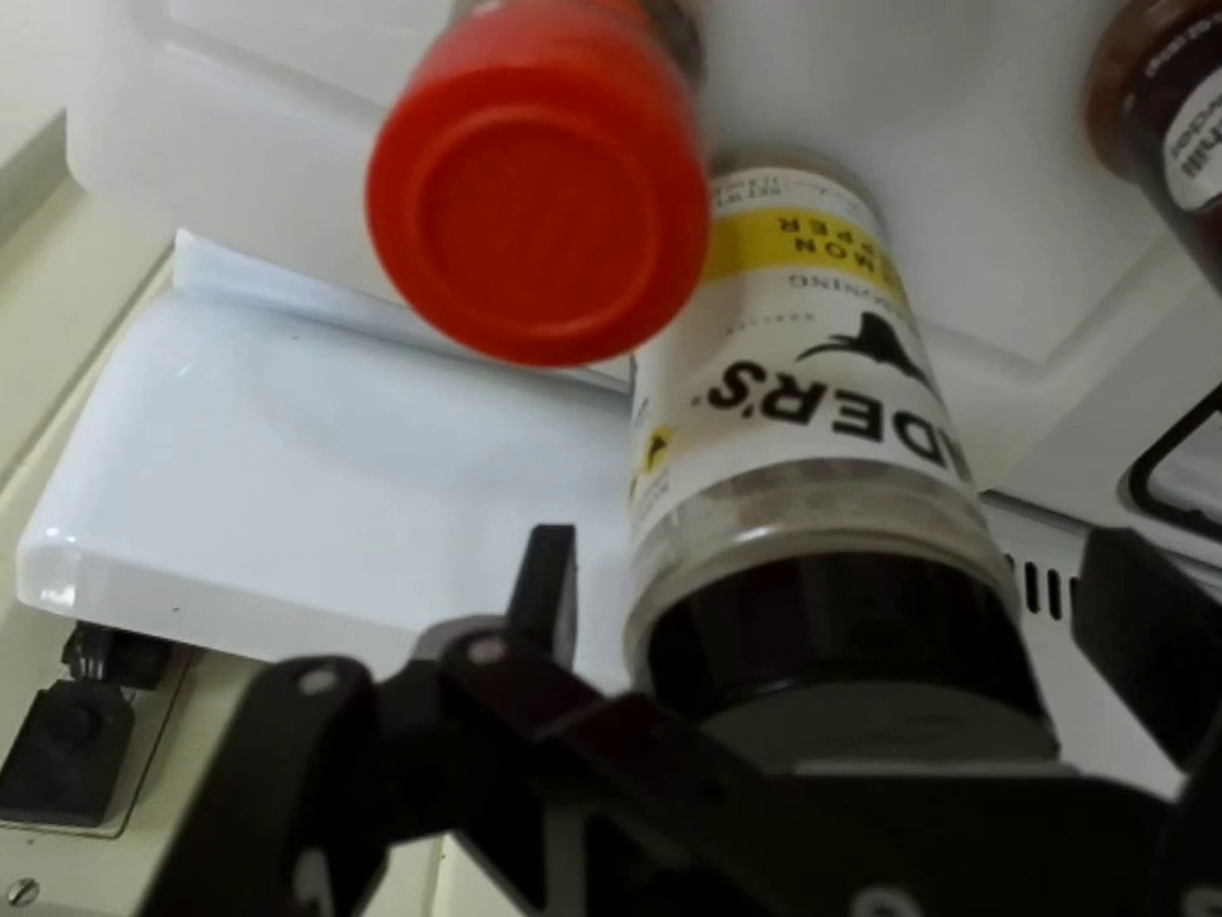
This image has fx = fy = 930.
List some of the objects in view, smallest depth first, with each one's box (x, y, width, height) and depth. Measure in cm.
red-capped spice bottle: [365, 0, 344, 367], 11.5 cm
lemon pepper seasoning bottle: [625, 150, 430, 619], 13.5 cm

